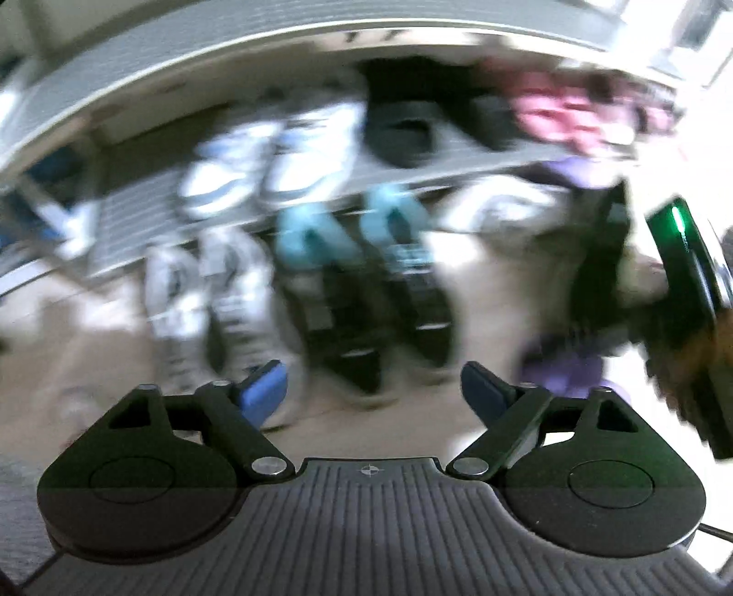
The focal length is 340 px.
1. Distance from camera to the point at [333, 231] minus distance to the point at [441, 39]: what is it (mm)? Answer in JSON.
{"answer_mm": 163}
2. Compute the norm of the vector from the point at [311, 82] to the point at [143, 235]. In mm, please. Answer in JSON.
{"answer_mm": 343}
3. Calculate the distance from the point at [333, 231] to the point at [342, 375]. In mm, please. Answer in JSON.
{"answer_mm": 175}
